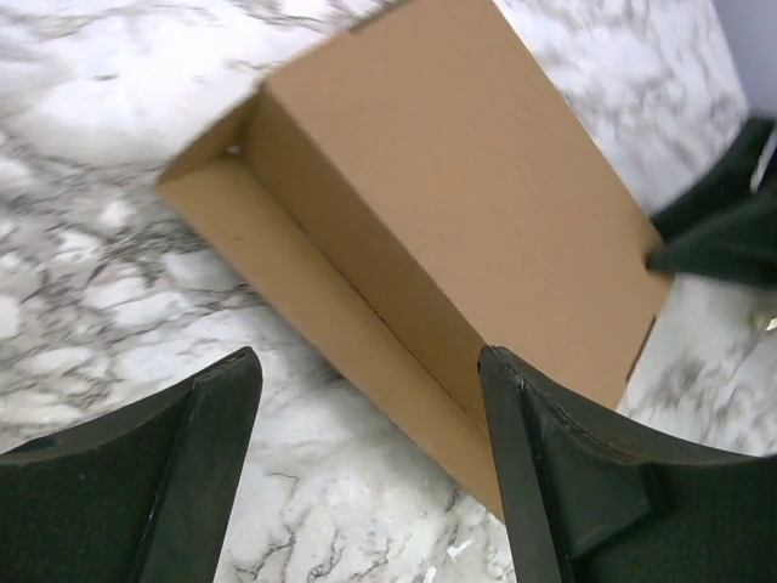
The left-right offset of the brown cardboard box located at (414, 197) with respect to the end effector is 2 centimeters right.
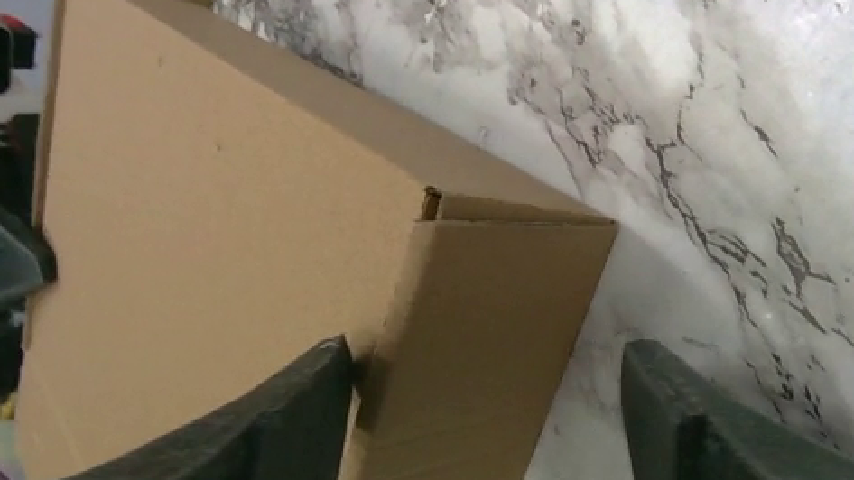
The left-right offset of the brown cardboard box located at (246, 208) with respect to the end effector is 6 centimeters left.
